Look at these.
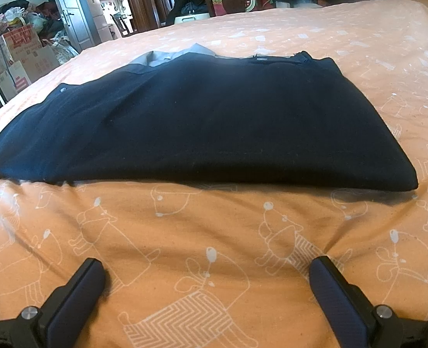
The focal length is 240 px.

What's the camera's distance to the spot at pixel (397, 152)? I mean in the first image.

125 millimeters.

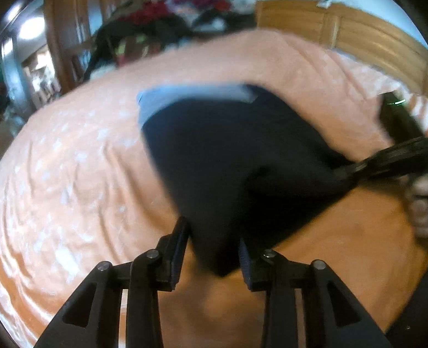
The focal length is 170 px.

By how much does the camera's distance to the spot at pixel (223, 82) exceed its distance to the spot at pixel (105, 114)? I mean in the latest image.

74 millimeters.

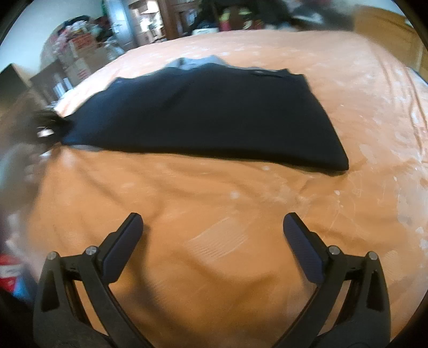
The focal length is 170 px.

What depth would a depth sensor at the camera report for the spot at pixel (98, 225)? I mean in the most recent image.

125 millimeters.

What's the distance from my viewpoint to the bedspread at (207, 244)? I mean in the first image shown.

109 millimeters.

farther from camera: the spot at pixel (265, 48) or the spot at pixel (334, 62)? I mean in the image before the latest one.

The spot at pixel (265, 48).

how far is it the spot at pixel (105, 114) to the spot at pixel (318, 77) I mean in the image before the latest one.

608 millimeters.

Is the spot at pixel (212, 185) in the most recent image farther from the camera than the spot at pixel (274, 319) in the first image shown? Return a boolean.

True

